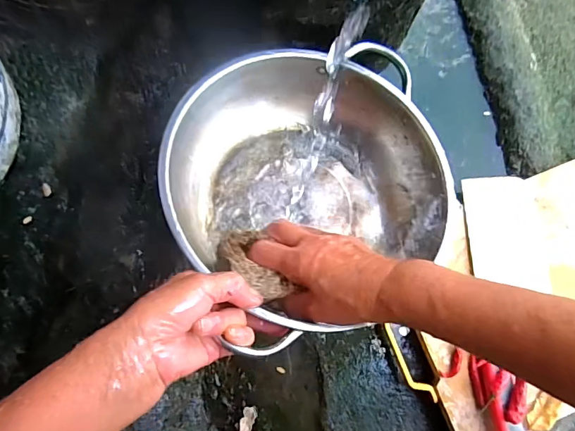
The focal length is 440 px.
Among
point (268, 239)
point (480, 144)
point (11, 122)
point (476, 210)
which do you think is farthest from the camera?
point (480, 144)

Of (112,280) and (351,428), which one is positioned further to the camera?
(351,428)

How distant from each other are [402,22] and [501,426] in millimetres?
438

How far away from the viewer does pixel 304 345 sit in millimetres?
494

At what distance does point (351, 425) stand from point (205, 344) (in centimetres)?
24.6

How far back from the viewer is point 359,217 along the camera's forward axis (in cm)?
47.4

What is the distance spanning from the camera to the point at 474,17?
58.9 centimetres

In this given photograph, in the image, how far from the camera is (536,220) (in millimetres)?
509

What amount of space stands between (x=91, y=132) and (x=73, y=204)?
82mm

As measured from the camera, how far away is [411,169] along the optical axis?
1.536 ft

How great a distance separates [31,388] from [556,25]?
73.5cm

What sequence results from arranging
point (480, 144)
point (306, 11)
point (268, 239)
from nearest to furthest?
point (268, 239) → point (306, 11) → point (480, 144)

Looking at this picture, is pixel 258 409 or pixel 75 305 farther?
pixel 258 409

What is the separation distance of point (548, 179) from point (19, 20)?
0.63m

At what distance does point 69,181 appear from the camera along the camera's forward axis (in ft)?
1.55

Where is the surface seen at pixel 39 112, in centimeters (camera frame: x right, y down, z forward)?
(-27.5, -11.3, 50.0)

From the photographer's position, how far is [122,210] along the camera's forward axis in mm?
447

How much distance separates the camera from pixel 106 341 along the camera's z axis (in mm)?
272

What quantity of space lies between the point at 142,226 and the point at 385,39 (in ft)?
1.05

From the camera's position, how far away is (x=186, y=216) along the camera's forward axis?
40.5 centimetres

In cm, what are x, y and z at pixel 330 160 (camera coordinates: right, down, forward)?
(4.8, -6.0, 49.0)

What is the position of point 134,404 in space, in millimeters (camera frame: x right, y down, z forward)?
(-99, 123, 274)

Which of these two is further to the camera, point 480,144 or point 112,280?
point 480,144
